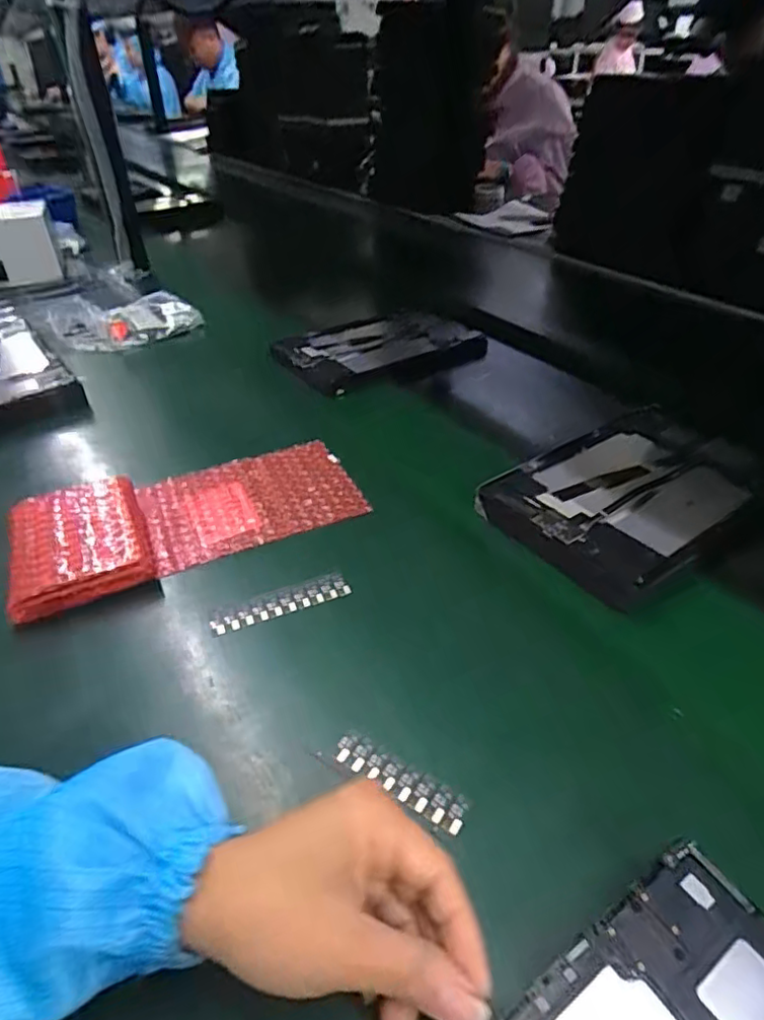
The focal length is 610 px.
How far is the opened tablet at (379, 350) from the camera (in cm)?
78.2
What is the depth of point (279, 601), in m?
0.427
